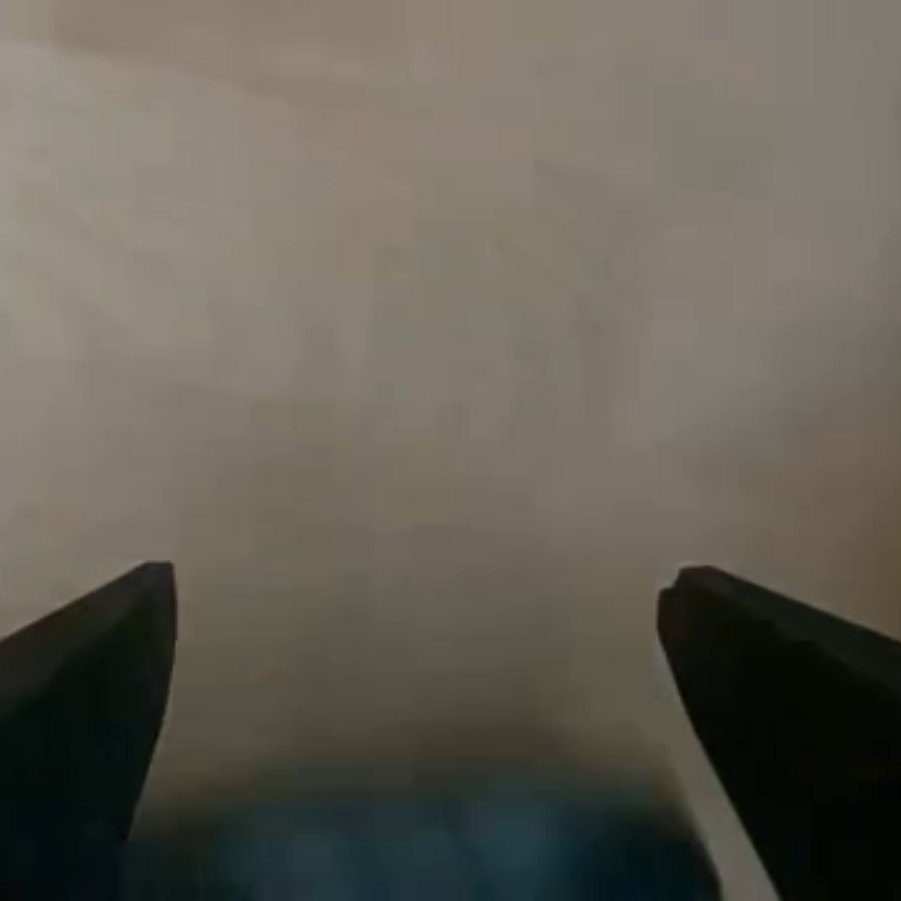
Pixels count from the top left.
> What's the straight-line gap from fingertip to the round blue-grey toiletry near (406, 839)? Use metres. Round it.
approximately 0.05 metres
